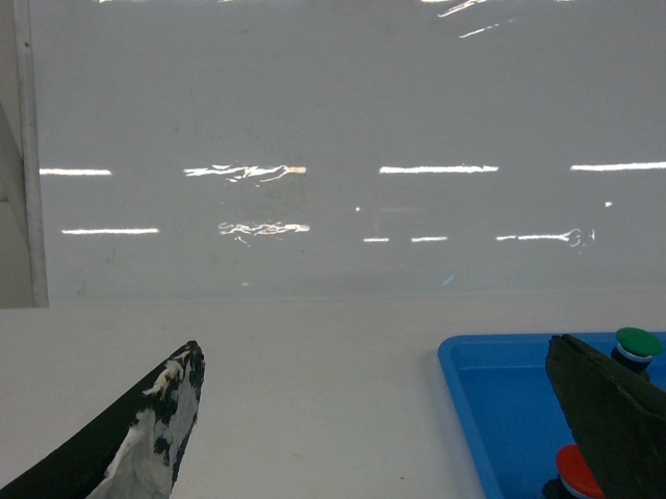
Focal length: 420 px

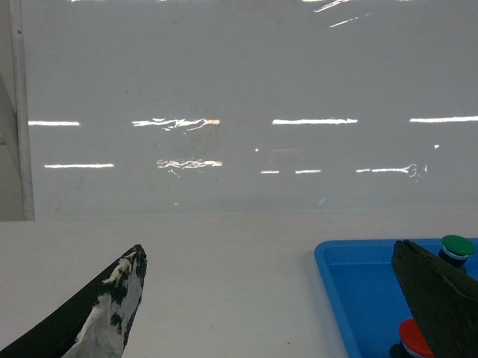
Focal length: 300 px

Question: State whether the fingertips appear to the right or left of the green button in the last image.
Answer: left

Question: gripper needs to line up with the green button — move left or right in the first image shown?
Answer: right

